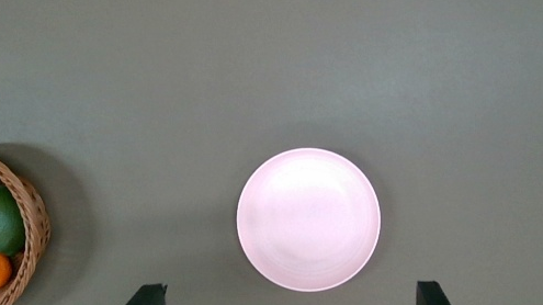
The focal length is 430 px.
In terms of width, is the pink plate located at (308,213) smaller than 40 centimetres? Format: JSON -> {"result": true}
Seen from the wrist camera, is moving the pink plate located at (308,213) toward the basket located at (35,244) a move to the right or to the left? Format: JSON -> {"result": "left"}
